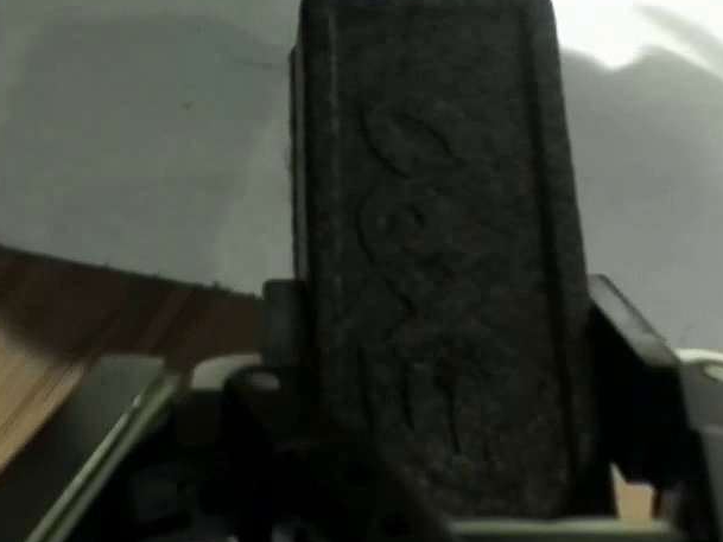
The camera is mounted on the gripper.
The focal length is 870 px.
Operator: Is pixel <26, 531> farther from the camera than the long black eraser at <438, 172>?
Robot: No
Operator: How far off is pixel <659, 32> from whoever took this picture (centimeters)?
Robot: Roughly 24.4 cm
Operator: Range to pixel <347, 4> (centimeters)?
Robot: Roughly 16.8 cm
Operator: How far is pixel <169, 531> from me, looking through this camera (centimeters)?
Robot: Roughly 11.7 cm
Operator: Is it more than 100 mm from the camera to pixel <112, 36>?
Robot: Yes
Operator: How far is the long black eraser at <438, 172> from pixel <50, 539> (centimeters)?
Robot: Roughly 9.5 cm
